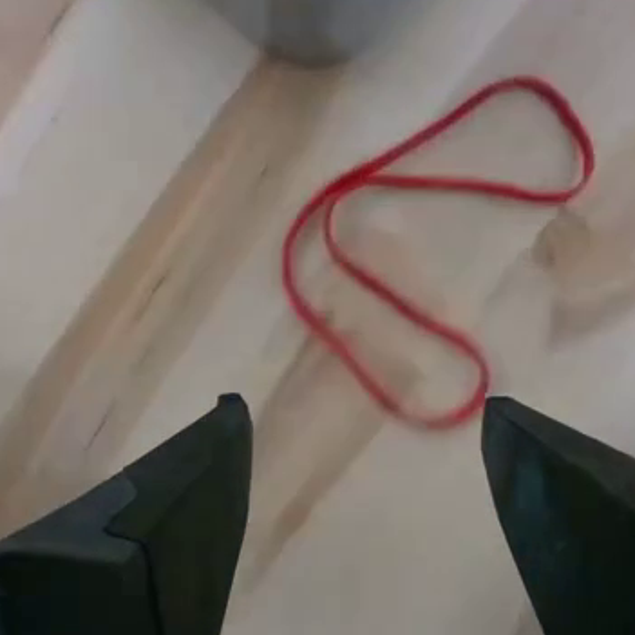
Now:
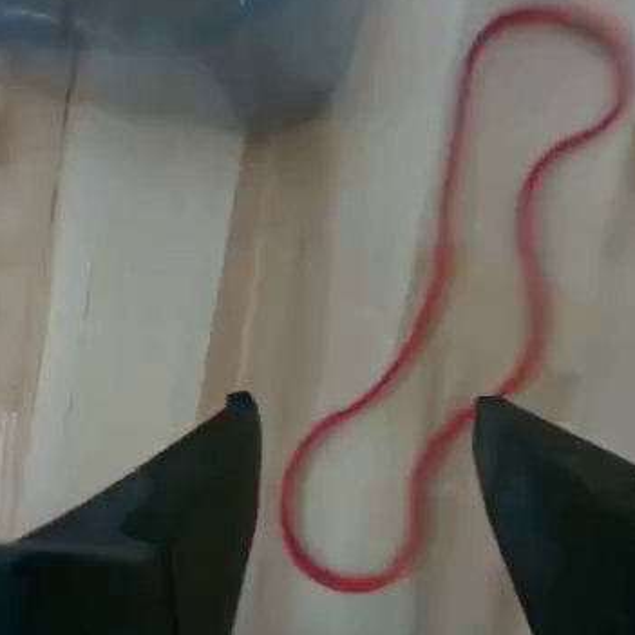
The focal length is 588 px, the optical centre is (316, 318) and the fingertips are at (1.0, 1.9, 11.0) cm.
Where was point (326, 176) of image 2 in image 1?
[310, 124]
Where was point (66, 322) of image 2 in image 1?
[17, 137]
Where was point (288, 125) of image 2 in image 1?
[301, 65]
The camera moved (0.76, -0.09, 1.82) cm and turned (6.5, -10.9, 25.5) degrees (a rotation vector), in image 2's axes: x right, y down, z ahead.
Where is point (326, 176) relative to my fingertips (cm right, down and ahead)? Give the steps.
Same point in image 1: (310, 124)
Lens distortion: small
Corrected for the turn = (310, 124) rotated by (-6.5, 10.9, -25.5) degrees = (351, 190)
Disparity in x = 351 - 326 = 25 px
Pixels from centre = 351 - 316 = 35 px
Depth = (focal length * move right - pixels from centre * move ahead) / disparity = (588 * 0.76 - 35 * 1.82) / 25 = (446.88 - 63.7) / 25 = 383.18 / 25 = 15.3 cm
Right of the camera = (x - centre x) * depth / focal length = (326 - 316) * 15.3 / 588 = 0.3 cm
Down from the camera = (y - centre y) * depth / focal length = (176 - 318) * 15.3 / 588 = -3.7 cm
Offset = (right, down, depth) - fingertips = (0.3, -3.7, 15.3) - (1.0, 1.9, 11.0) = (-0.7, -5.6, 4.3) cm
Between the fingers? no
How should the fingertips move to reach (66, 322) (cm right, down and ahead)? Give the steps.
Same point in image 1: (17, 137)
Lens distortion: small
Corrected for the turn = (17, 137) rotated by (-6.5, 10.9, -25.5) degrees = (118, 325)
Disparity in x = 118 - 66 = 52 px
Pixels from centre = 118 - 316 = -198 px
Depth = (focal length * move right - pixels from centre * move ahead) / disparity = (588 * 0.76 - (-198) * 1.82) / 52 = (446.88 - (-360.36)) / 52 = 807.24 / 52 = 15.5 cm
Right of the camera = (x - centre x) * depth / focal length = (66 - 316) * 15.5 / 588 = -6.6 cm
Down from the camera = (y - centre y) * depth / focal length = (322 - 318) * 15.5 / 588 = 0.1 cm
Offset = (right, down, depth) - fingertips = (-6.6, 0.1, 15.5) - (1.0, 1.9, 11.0) = (-7.6, -1.8, 4.5) cm
Between the fingers? no
